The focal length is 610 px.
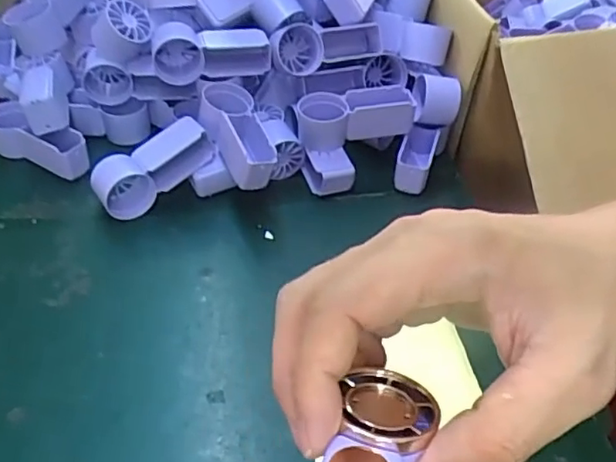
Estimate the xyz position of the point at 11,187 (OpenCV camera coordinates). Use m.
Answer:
(-0.238, -0.035, 0.490)

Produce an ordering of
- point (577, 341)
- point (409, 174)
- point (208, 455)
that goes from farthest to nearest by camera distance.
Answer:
point (409, 174), point (208, 455), point (577, 341)

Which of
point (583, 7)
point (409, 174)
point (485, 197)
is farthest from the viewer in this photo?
point (583, 7)

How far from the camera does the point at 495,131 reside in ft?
1.662

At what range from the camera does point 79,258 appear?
0.432 meters

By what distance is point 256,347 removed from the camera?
15.14 inches

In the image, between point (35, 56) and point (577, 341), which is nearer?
point (577, 341)

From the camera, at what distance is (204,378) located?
36.4 cm

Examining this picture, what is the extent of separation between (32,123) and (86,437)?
0.253m

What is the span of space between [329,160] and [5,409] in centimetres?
28.2

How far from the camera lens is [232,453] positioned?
333 millimetres

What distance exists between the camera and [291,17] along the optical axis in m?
0.523

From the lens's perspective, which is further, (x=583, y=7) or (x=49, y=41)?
(x=583, y=7)

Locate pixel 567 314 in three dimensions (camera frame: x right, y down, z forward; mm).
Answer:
(81, 26, 190)

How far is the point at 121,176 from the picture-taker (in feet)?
1.465

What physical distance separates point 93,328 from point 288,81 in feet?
0.852

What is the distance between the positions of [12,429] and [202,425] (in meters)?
0.105

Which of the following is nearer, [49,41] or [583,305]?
[583,305]

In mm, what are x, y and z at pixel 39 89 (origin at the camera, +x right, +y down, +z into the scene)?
(-207, -109, 469)

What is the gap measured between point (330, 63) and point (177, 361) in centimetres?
27.1

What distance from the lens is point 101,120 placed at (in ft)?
1.706

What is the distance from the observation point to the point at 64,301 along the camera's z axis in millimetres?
404

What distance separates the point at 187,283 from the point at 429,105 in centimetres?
24.2
